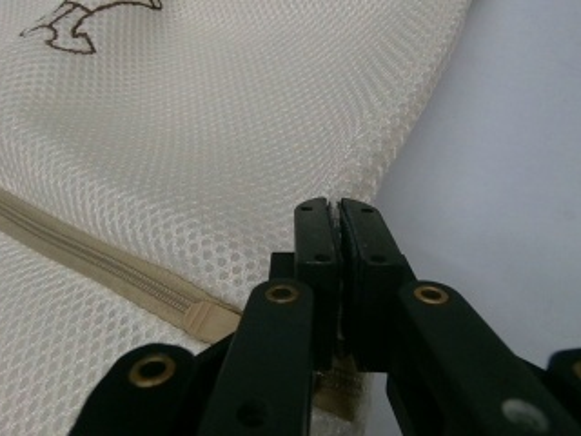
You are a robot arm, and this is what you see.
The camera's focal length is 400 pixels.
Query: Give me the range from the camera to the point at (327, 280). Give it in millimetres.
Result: 78 mm
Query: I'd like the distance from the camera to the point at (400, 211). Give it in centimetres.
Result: 15.4 cm
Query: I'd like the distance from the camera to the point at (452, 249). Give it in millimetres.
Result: 144 mm
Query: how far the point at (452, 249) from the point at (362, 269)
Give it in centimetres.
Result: 8.1 cm
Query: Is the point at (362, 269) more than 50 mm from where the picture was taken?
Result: yes
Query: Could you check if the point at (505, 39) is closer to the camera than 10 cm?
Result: no
